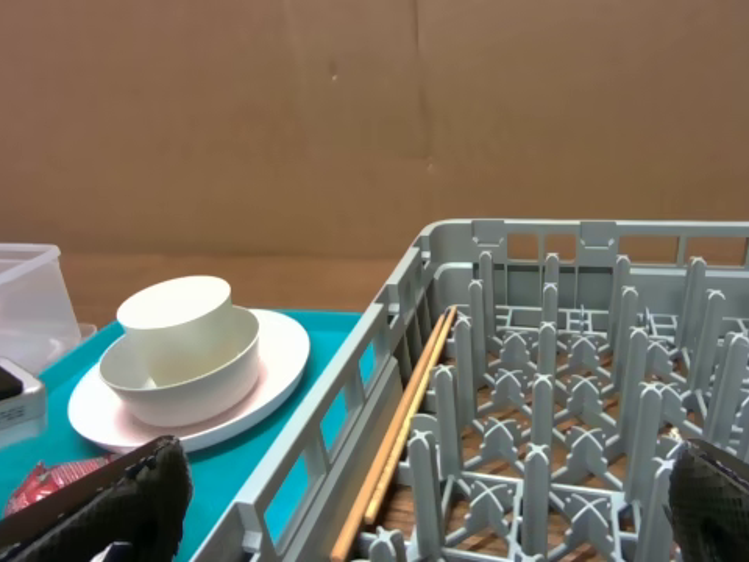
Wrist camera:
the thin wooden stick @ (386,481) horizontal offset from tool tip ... 2.5 centimeters left
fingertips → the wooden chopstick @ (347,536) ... 19.4 centimeters
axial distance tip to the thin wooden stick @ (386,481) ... 14.6 centimeters
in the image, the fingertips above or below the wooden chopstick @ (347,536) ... above
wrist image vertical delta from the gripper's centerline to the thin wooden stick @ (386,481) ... 15.8 centimeters down
